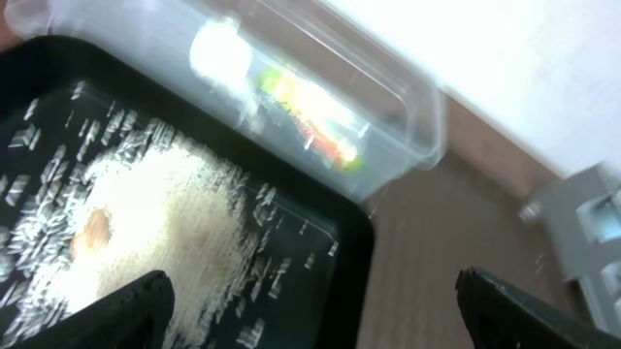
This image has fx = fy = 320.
how far is the black tray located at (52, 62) in front of gripper along the direction its pointing
(in m)
Answer: Approximately 0.159 m.
If I want the fingers aimed exactly at the black tray, how do I shift them without going forward? (in m)
Answer: Needs 0.181 m to the left and 0.047 m up to point at the black tray.
